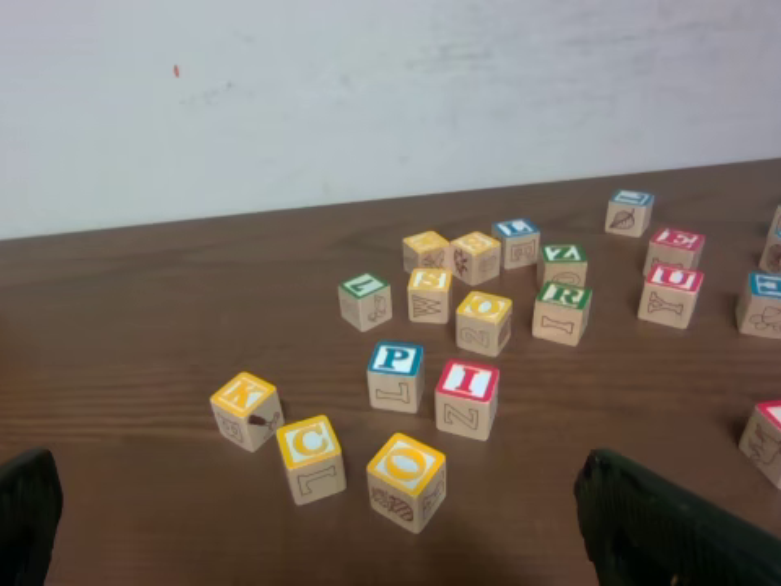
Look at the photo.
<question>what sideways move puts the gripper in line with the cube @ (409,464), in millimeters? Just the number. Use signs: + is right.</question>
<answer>47</answer>
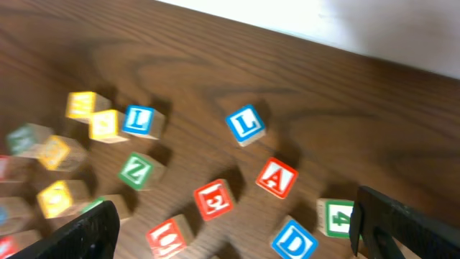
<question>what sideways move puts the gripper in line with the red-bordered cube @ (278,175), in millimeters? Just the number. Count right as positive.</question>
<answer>46</answer>
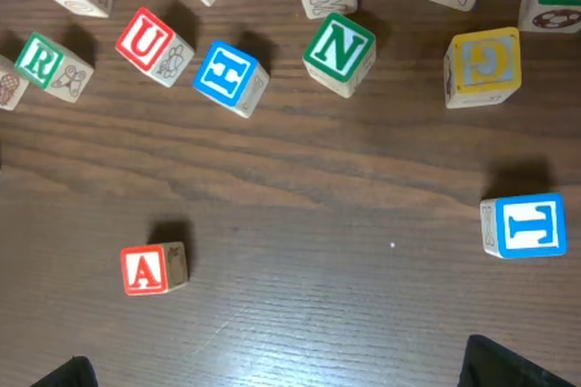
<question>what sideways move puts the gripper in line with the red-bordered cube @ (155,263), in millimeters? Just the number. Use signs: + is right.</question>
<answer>-68</answer>
